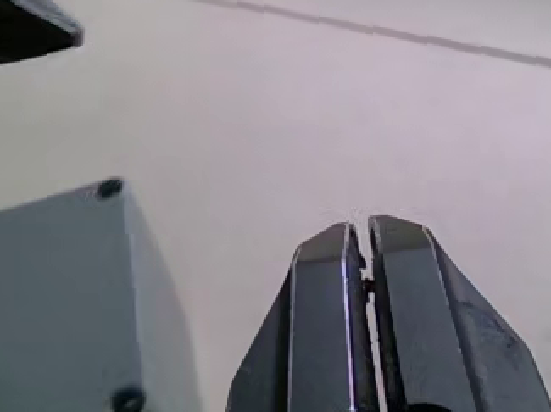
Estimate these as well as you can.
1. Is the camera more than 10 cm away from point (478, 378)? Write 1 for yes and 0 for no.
0
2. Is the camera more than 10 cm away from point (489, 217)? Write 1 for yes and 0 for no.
1
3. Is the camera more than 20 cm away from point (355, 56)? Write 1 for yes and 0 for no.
1
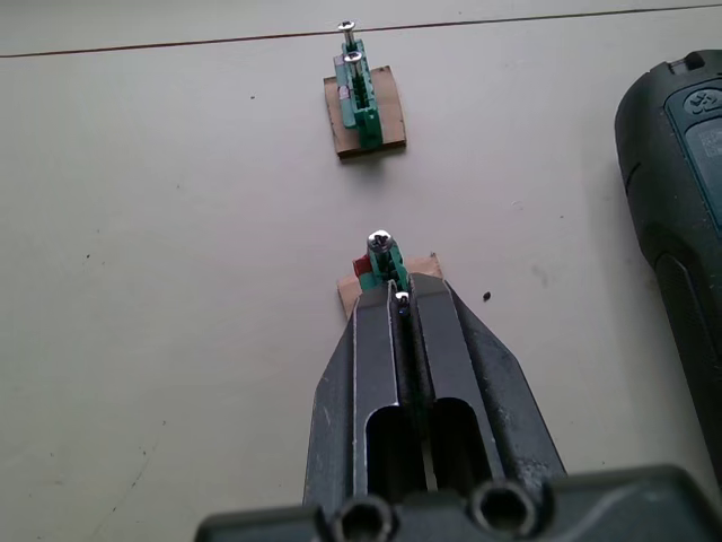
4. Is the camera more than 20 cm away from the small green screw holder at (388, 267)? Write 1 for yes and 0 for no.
0
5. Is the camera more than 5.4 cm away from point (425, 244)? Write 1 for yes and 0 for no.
1
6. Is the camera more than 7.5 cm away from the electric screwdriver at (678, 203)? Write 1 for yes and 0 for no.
1
